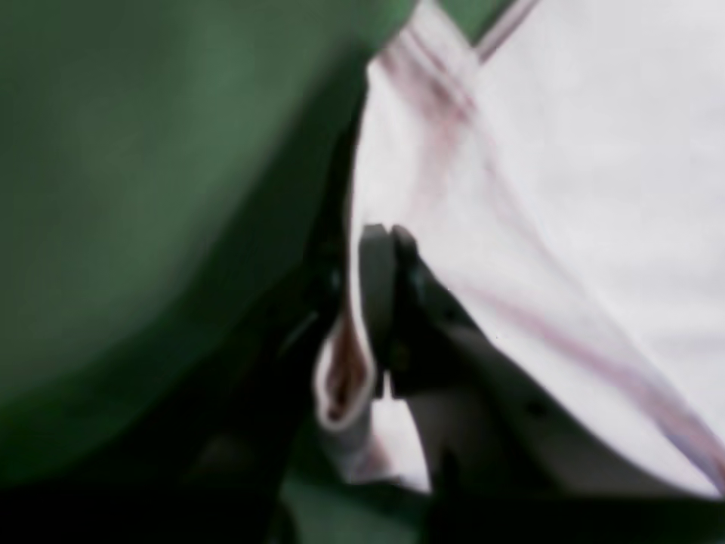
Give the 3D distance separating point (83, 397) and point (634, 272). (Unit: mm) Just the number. 223
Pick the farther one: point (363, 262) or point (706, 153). point (706, 153)
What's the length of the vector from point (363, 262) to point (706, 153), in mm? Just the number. 205
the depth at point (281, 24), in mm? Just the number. 121
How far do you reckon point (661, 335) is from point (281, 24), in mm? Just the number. 219
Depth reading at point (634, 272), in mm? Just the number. 192
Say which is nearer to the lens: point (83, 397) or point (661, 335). point (83, 397)
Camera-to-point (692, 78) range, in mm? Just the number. 191
